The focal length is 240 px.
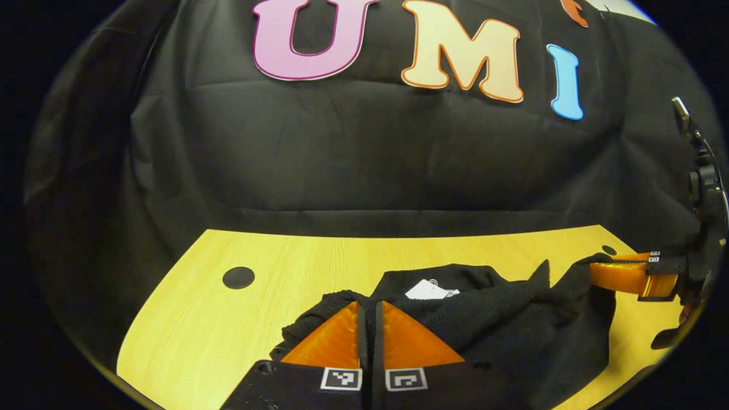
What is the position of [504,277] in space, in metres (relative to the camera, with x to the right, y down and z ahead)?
(0.207, 0.126, 0.295)

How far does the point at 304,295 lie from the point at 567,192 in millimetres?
829

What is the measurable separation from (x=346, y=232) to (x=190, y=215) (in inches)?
18.41

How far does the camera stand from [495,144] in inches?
20.03

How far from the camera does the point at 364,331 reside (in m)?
0.102

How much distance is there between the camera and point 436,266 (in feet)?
1.066

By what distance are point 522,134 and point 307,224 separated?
0.621 meters

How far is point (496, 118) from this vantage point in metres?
0.476

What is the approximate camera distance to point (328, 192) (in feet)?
1.822

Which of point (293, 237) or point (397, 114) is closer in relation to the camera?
point (293, 237)

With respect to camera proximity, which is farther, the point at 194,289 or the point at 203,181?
the point at 203,181

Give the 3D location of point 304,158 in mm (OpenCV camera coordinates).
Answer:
(-137, -119, 514)

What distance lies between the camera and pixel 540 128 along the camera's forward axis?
0.479m

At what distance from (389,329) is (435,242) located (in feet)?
1.022

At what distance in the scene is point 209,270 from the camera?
273 mm

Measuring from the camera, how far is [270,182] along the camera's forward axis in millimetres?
537

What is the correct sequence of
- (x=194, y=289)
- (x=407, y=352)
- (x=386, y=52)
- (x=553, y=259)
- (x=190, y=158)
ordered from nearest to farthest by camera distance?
(x=407, y=352)
(x=194, y=289)
(x=553, y=259)
(x=386, y=52)
(x=190, y=158)

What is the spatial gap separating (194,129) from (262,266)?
461mm

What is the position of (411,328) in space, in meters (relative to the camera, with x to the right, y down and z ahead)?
(0.023, 0.072, 0.105)

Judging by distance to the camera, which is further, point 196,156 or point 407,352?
point 196,156

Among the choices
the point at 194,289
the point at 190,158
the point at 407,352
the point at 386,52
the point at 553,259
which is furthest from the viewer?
the point at 190,158

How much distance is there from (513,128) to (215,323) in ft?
2.350

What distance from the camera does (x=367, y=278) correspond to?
302 mm
